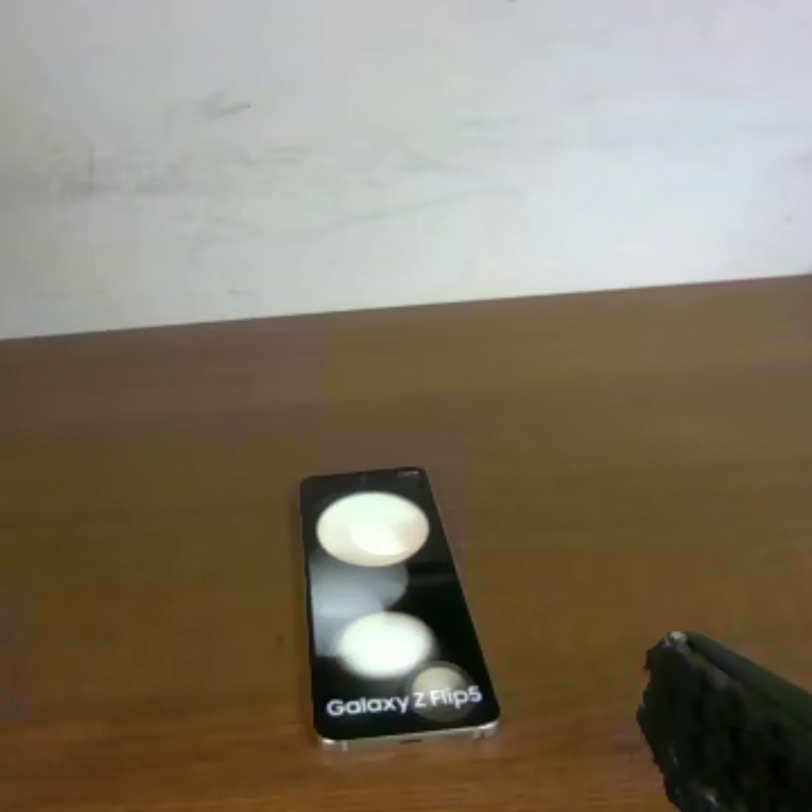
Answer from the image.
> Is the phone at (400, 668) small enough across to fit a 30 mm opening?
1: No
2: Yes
1
